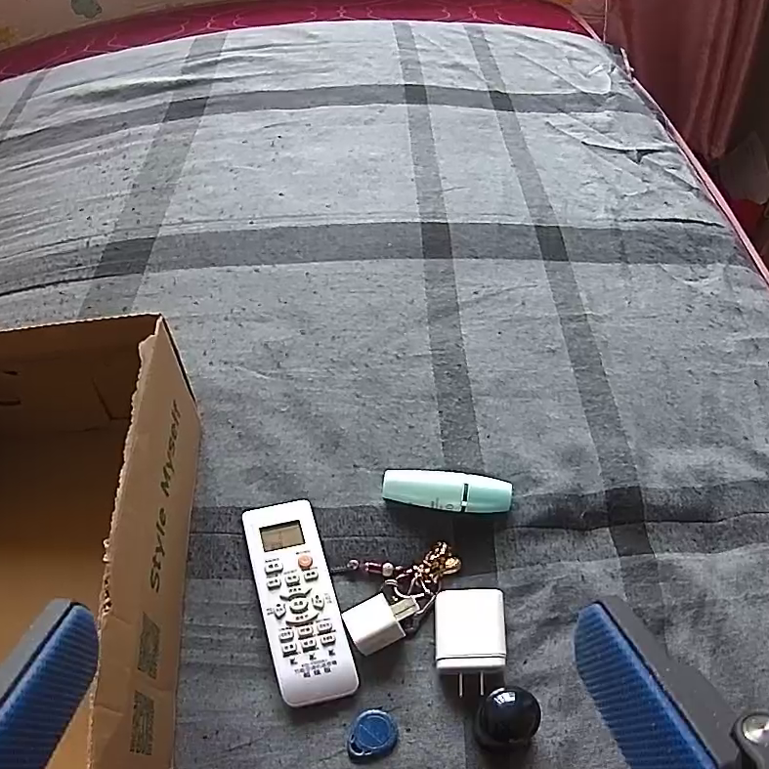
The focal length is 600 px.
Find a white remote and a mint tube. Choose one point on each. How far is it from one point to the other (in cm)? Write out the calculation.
White remote: at (298, 602), depth ≈ 36.3 cm
Mint tube: at (447, 491), depth ≈ 39.7 cm
Difference in the image plane ≈ 11.7 cm
Depth difference = 39.7 - 36.3 = 3.4 cm
Straight-line distance = √(difference in the image plane² + depth difference²) = √(11.7² + 3.4²) = 12.2 cm
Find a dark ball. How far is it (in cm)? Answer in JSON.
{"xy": [507, 718], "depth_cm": 29.8}
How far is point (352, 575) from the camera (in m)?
0.39
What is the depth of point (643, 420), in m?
0.44
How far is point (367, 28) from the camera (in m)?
0.80
